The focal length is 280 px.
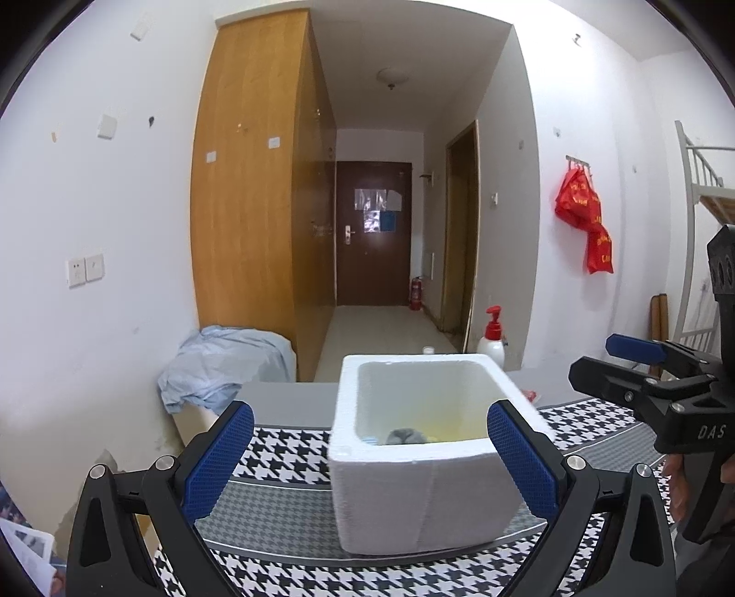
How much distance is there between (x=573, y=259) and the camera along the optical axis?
4.204 ft

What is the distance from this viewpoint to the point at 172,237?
3.585 feet

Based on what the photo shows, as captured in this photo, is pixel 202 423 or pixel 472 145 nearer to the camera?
pixel 202 423

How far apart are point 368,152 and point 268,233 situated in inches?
113.20

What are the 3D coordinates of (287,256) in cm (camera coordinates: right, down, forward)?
(-40.8, -31.1, 134.5)

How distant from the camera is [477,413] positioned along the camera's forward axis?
0.305 m

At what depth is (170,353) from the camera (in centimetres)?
112.1

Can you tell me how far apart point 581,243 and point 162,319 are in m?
2.240

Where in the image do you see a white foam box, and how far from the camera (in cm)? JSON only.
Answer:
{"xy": [412, 496], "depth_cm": 18.2}

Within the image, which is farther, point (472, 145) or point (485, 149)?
point (472, 145)

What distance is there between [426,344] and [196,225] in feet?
7.251

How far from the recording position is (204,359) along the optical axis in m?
1.139

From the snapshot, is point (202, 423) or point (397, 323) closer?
point (202, 423)

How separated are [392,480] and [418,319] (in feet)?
10.879

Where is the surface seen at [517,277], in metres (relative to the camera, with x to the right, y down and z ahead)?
(0.875, -0.250, 1.498)

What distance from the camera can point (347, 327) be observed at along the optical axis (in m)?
3.170

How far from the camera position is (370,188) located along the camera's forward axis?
3.579 metres

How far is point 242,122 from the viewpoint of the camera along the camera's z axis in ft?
3.616

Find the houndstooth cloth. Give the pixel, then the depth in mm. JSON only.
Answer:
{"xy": [274, 460], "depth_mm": 360}
